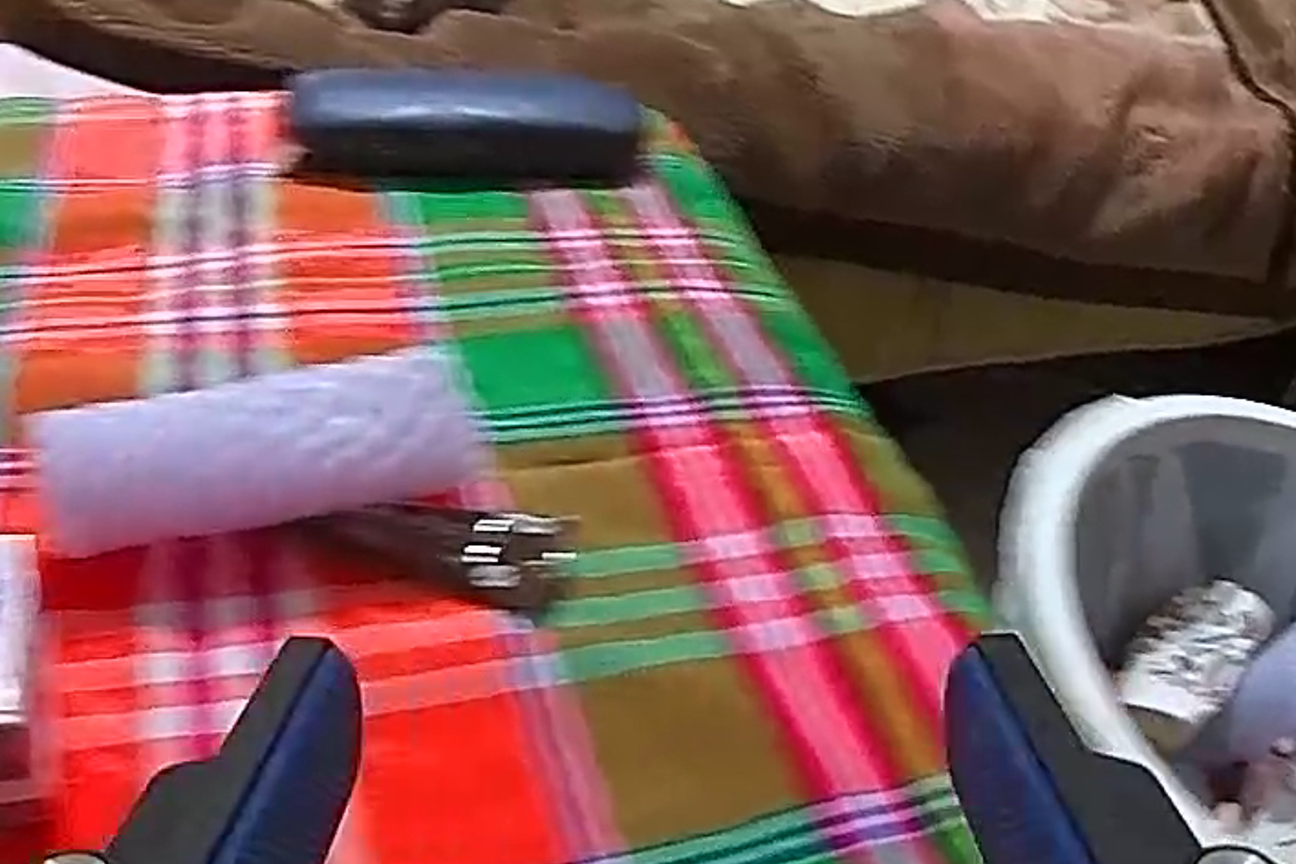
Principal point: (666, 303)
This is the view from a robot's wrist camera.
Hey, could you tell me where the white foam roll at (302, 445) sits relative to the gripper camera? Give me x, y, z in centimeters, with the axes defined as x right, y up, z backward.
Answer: [-8.0, -1.9, -24.3]
